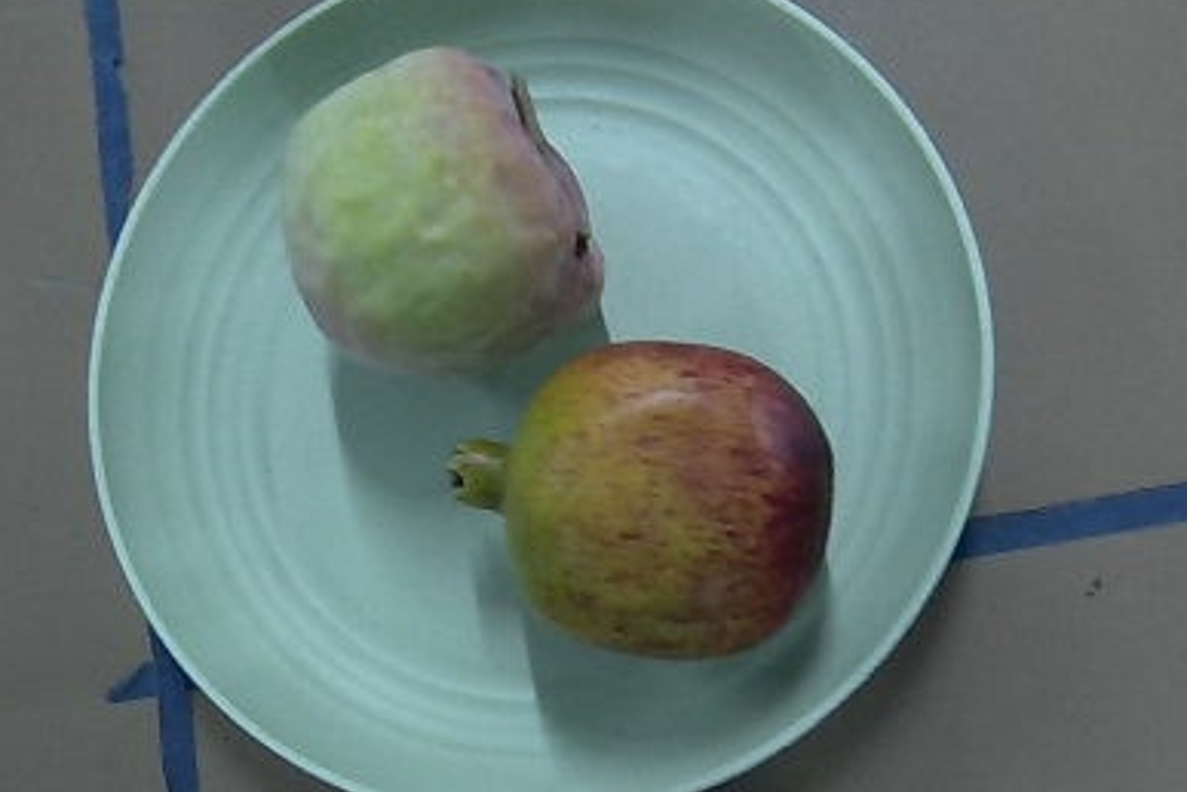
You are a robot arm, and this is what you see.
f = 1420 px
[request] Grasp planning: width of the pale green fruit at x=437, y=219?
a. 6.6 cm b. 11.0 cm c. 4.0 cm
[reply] a
